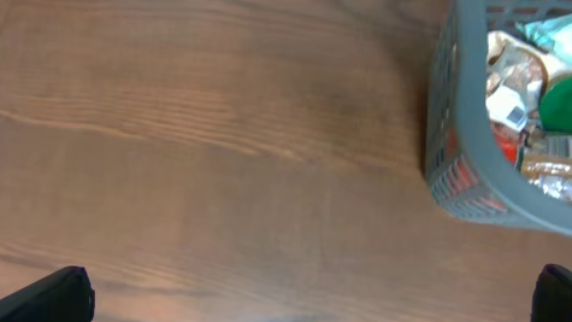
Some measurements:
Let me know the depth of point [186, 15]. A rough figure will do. Depth: 23 in.
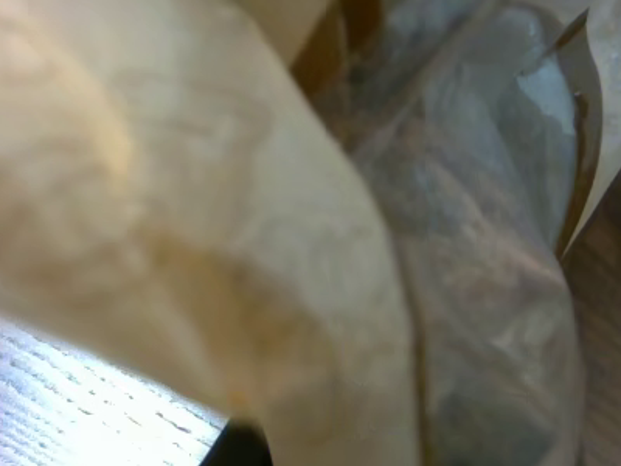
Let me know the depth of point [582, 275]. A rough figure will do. Depth: 4 in.
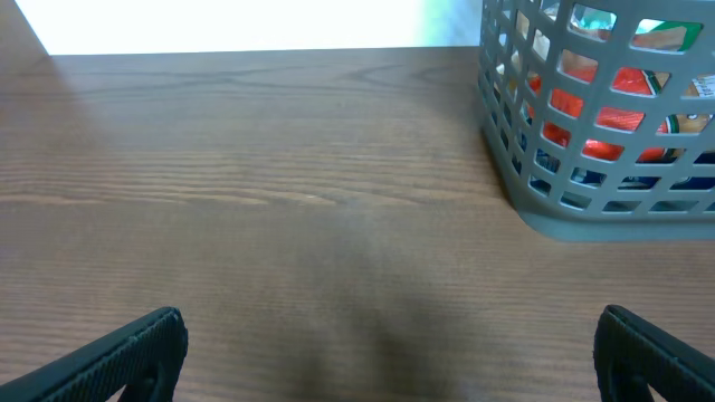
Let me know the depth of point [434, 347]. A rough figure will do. Depth: 9 in.
